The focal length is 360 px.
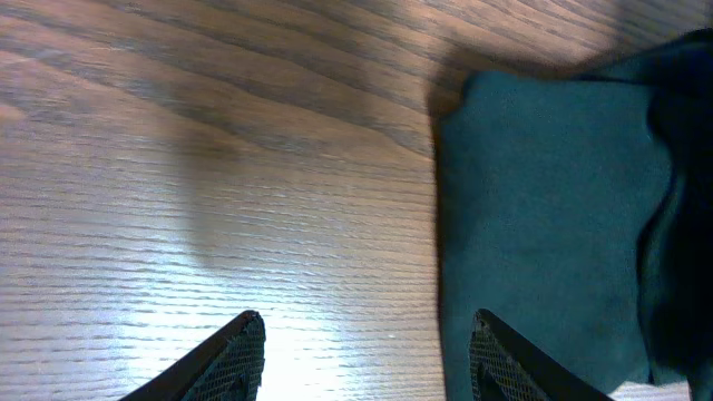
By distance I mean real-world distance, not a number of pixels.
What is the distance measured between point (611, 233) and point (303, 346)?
18.4 cm

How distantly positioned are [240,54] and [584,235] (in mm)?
201

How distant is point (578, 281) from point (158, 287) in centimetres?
21.6

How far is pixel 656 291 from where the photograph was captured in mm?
220

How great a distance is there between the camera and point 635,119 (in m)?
0.203

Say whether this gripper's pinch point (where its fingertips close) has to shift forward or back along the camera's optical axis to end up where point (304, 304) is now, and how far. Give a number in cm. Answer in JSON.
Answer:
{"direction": "forward", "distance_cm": 6.6}

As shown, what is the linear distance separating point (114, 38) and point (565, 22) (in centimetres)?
20.4

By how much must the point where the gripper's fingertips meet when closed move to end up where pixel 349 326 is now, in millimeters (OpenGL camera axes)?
(-4, -25, -74)

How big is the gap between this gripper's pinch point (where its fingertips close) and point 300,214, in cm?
7.0

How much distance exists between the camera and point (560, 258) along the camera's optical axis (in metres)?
0.201

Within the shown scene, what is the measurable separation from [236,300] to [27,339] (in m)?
0.073

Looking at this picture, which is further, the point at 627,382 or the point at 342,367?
the point at 627,382

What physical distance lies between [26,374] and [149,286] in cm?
5.1

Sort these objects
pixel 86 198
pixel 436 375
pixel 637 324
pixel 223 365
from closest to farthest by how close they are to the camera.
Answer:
pixel 223 365, pixel 86 198, pixel 436 375, pixel 637 324

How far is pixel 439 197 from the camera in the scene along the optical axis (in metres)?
0.175

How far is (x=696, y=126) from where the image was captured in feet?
0.678

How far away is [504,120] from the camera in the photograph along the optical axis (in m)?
0.174

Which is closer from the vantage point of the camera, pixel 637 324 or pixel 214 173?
pixel 214 173

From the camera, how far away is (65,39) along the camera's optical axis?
0.403 feet

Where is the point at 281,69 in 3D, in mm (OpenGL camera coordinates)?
(-32, 53, -145)

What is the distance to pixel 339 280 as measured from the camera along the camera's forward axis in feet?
0.539

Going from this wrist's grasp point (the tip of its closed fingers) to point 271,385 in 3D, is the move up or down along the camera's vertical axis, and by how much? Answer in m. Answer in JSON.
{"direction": "down", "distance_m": 0.049}

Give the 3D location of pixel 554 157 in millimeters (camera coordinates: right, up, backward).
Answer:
(102, 23, -188)

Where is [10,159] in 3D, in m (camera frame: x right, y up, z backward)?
(-0.119, 0.014, -0.123)

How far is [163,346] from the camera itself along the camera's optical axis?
145 mm

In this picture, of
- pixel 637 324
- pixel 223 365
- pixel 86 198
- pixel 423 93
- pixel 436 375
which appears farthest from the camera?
pixel 637 324

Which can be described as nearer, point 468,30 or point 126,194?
point 126,194
